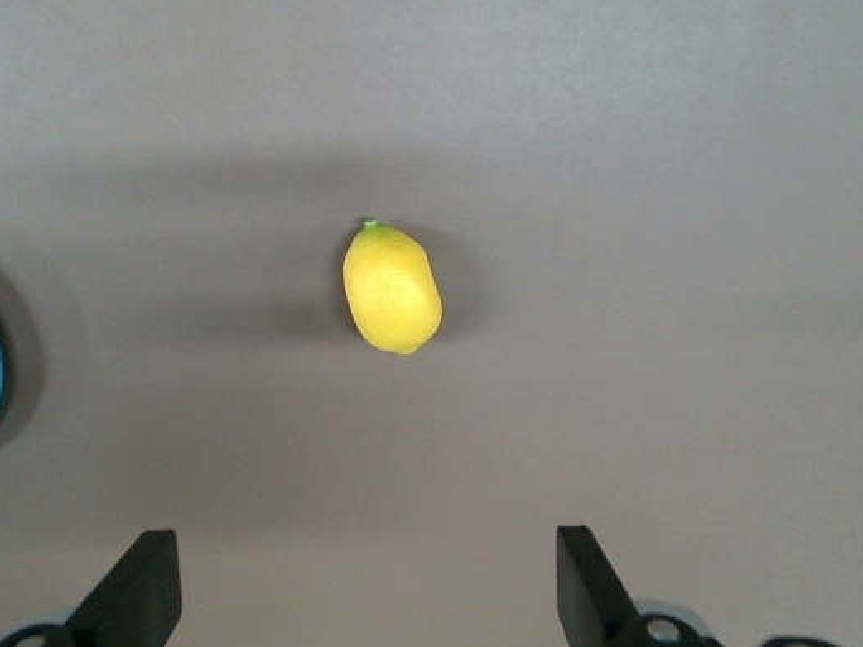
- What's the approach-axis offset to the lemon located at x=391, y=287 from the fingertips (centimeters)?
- 24.9 cm
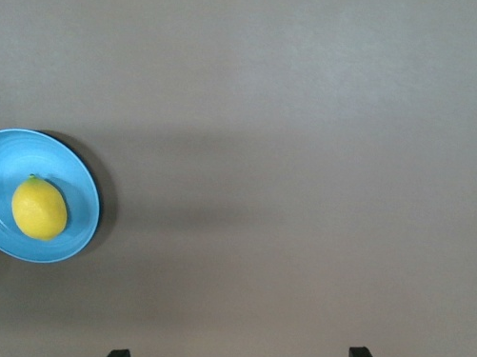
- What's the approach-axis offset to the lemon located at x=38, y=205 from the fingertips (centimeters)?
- 33.6 cm
